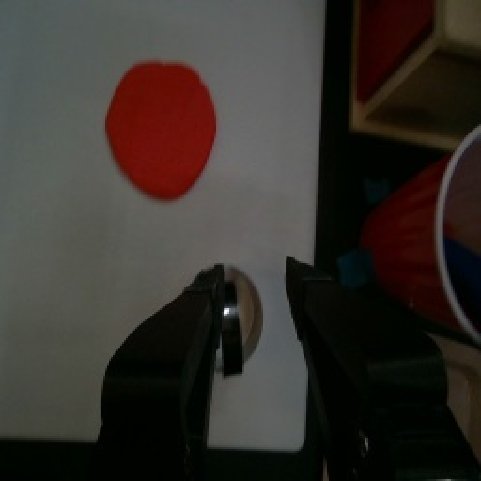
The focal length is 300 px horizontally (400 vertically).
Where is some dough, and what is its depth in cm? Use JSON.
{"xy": [162, 128], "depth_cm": 22.6}
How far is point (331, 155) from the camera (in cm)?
25.0
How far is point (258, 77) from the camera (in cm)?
24.2
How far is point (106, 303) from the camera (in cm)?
21.6
